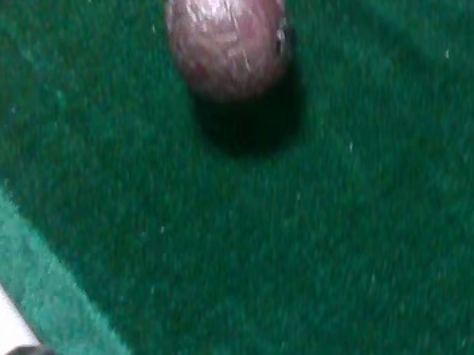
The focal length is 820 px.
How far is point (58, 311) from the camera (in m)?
0.37
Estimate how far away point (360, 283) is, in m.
0.36
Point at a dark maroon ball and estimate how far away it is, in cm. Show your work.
Pixel: (226, 11)
Opposite edges: (169, 45), (288, 17)
Span in pixels = sqrt((288 - 169)^2 + (45 - 17)^2) = 122 px
Actual span ≈ 5.1 cm
Distance from the camera = focal length * actual span / span in pixels = 820 * 5.1 / 122 = 34.3 cm
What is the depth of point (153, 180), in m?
0.37
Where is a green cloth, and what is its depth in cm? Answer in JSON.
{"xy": [426, 288], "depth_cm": 35.9}
